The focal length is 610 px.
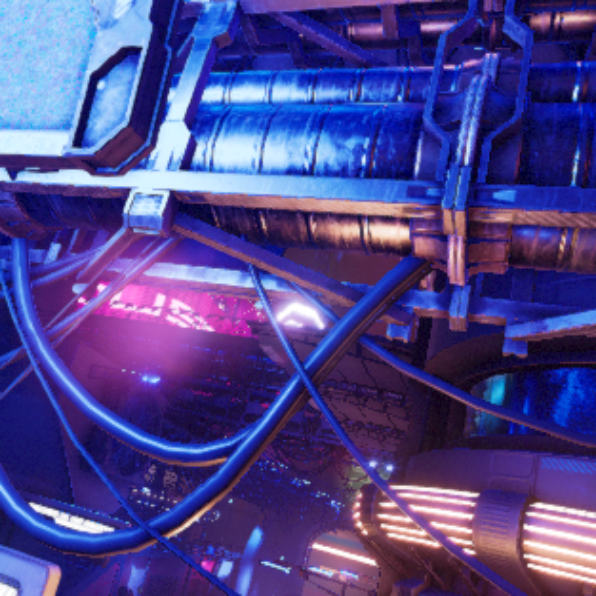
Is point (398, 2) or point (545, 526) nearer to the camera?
point (398, 2)

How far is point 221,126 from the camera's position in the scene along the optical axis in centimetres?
563

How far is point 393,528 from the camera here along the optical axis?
8.60m

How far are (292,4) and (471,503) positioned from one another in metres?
5.97

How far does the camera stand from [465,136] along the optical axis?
471 cm

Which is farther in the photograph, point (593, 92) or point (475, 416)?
point (475, 416)

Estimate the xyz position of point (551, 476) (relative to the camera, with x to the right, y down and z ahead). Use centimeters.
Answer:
(300, 216, 754)

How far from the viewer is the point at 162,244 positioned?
282 inches

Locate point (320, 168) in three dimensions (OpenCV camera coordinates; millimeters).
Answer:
(169, -1096, 5248)

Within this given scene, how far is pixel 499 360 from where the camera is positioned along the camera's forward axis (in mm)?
9497

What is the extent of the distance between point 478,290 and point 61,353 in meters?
20.9

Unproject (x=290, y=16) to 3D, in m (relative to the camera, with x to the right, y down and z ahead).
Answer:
(-0.11, -2.88, 6.34)

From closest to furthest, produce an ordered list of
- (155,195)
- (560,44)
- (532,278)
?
1. (155,195)
2. (532,278)
3. (560,44)

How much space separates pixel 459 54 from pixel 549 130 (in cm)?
461

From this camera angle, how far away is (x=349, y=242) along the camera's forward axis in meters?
5.54

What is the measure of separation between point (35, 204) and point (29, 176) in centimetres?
91

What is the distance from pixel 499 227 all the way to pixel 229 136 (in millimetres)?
2471

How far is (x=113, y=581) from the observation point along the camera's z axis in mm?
40785

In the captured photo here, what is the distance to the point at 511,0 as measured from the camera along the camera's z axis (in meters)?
5.06

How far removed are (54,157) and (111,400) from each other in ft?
72.9

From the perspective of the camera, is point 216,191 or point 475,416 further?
point 475,416

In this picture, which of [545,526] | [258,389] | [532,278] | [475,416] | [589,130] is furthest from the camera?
[258,389]

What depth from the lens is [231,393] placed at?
39664 mm
